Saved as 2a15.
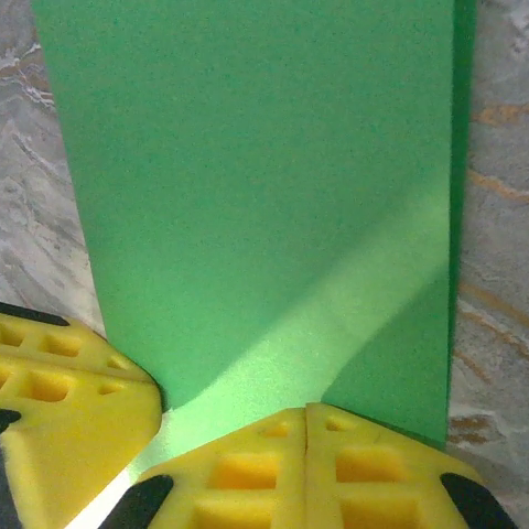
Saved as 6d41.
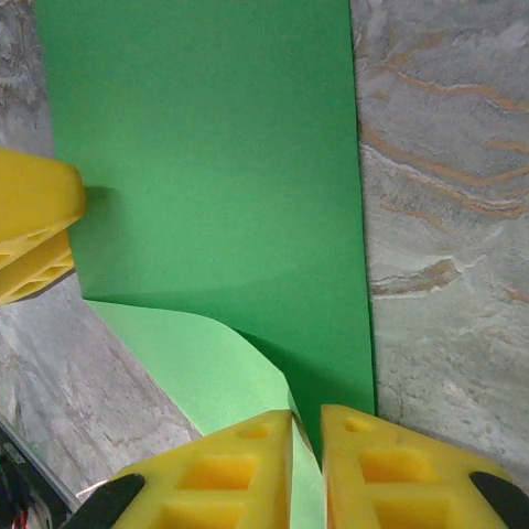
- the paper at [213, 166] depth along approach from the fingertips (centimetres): 6.8
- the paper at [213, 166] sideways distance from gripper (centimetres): left 2.9
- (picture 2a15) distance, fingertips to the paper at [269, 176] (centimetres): 5.4
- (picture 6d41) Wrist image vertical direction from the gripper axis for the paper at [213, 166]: up
